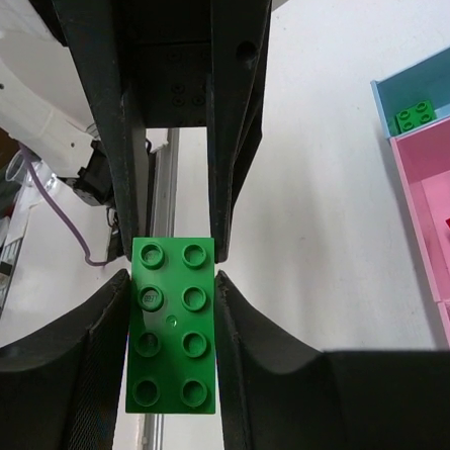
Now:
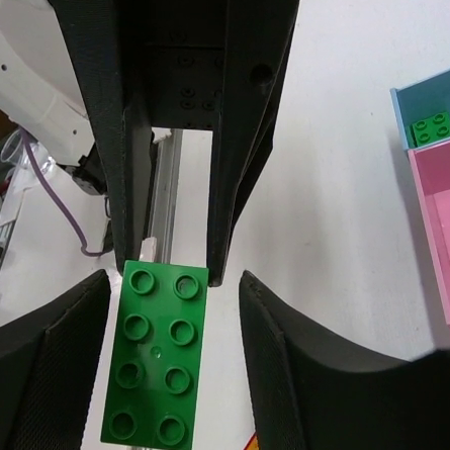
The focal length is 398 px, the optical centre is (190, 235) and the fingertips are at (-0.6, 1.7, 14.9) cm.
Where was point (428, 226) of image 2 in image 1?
[412, 210]
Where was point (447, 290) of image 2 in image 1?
[434, 271]
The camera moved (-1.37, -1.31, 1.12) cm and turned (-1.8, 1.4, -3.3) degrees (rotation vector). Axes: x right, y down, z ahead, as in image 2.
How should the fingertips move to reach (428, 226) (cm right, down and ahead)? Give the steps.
Match in image 1: (412, 210)
Lens distortion: small
Without the rotation = (412, 210) rotated by (1.8, -1.4, 3.3) degrees = (401, 210)
Disparity in x = 401 - 428 = -27 px
Pixels from centre = 401 - 190 = 211 px
Depth = (focal length × move right - pixels from centre × move ahead) / disparity = (398 × (-1.37) - 211 × 1.12) / (-27) = (-545.26 - 236.32) / (-27) = -781.58 / (-27) = 28.9 cm
Right of the camera ≈ 17.5 cm
Down from the camera ≈ -0.7 cm
From the fingertips = (right, down, depth) - fingertips = (17.5, -0.7, 28.9) - (-0.6, 1.7, 14.9) = (18.1, -2.4, 14.0) cm
Is that point where the fingertips would close? no
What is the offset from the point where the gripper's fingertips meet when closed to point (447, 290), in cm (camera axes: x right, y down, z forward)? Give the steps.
Match in image 1: (434, 271)
Lens distortion: small
Without the rotation = (434, 271) rotated by (1.8, -1.4, 3.3) degrees = (418, 271)
Disparity in x = 418 - 447 = -29 px
Pixels from centre = 418 - 190 = 228 px
Depth = (focal length × move right - pixels from centre × move ahead) / disparity = (398 × (-1.37) - 228 × 1.12) / (-29) = (-545.26 - 255.36) / (-29) = -800.62 / (-29) = 27.6 cm
Right of the camera ≈ 18.1 cm
Down from the camera ≈ 3.9 cm
From the fingertips = (right, down, depth) - fingertips = (18.1, 3.9, 27.6) - (-0.6, 1.7, 14.9) = (18.7, 2.2, 12.7) cm
Is that point where the fingertips would close? no
